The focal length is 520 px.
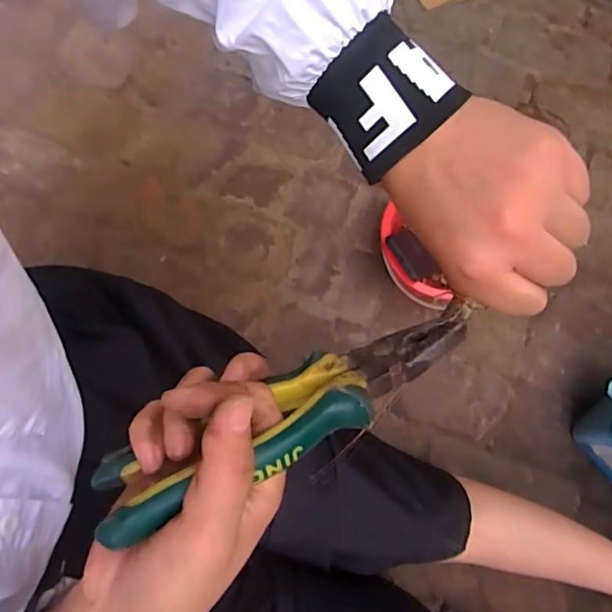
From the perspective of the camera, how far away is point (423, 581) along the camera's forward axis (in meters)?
0.71

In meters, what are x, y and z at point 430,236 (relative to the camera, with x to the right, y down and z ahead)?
(0.062, -0.035, 0.259)

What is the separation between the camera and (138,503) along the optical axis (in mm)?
208

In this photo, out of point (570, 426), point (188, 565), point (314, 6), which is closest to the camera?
point (188, 565)

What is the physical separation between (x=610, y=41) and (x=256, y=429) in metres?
1.10

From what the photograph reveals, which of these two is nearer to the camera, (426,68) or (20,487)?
(426,68)

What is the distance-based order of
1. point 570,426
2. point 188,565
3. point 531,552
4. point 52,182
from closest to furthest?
point 188,565, point 531,552, point 570,426, point 52,182

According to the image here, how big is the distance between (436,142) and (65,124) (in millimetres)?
837

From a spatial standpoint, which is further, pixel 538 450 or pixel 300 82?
pixel 538 450

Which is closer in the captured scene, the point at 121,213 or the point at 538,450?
the point at 538,450

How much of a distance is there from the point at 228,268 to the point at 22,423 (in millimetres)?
626

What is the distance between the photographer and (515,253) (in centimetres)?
23.4

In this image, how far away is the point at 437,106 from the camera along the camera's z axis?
25.1 cm

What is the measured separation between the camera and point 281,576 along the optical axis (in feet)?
1.67

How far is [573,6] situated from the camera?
97.8cm

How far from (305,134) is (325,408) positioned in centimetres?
75.1

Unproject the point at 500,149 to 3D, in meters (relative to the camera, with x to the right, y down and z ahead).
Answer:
(0.088, -0.070, 0.233)

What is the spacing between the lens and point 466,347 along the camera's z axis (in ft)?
2.66

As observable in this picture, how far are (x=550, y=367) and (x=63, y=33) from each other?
1037 millimetres

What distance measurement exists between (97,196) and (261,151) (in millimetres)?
294

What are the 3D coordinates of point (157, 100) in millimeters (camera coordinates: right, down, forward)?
(-273, -378, 950)

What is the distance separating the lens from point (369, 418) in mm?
236

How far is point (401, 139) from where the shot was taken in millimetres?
257
